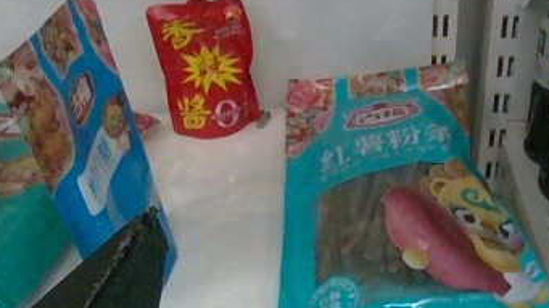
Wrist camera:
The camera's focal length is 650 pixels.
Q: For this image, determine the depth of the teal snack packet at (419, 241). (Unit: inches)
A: 19.0 inches
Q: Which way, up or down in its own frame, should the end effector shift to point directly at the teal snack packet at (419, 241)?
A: down
